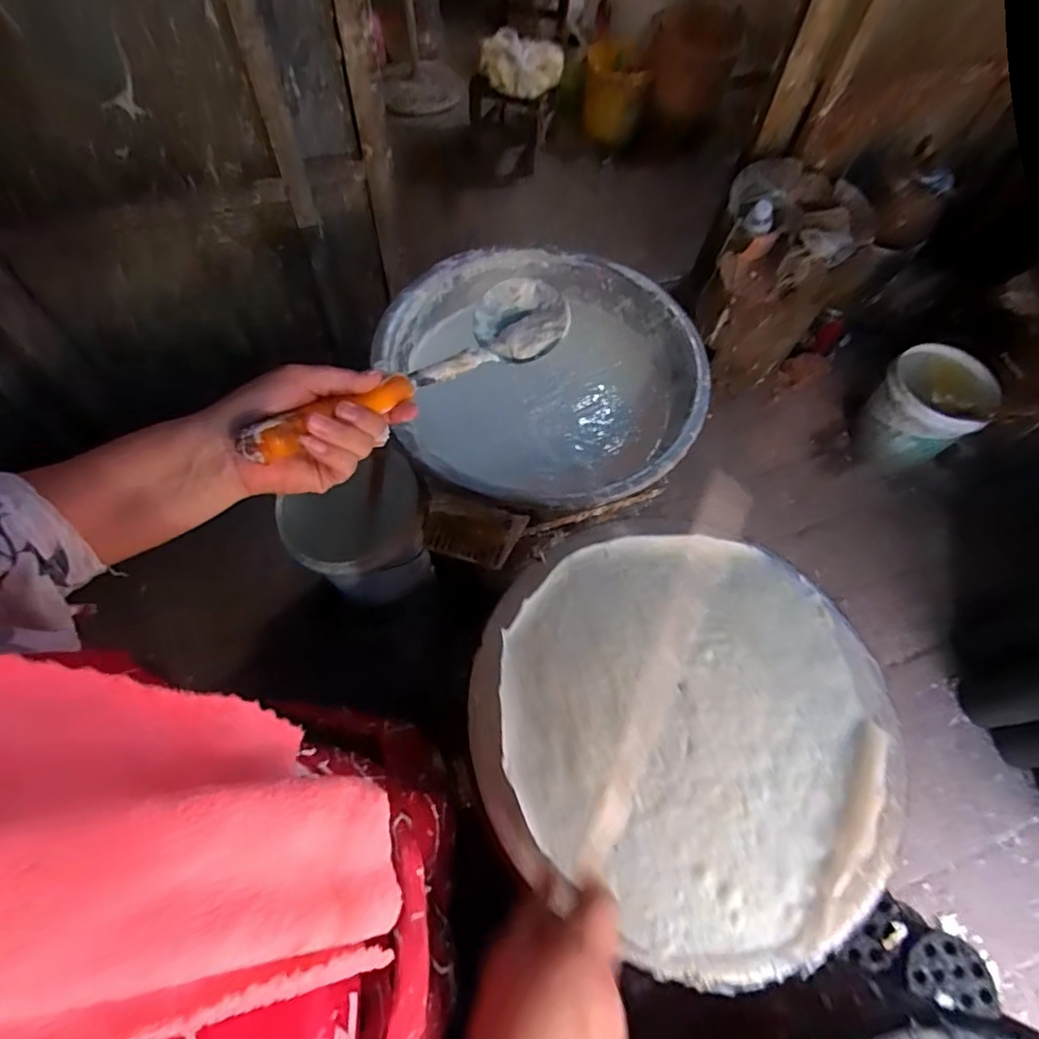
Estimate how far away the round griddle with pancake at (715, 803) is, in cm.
49.1
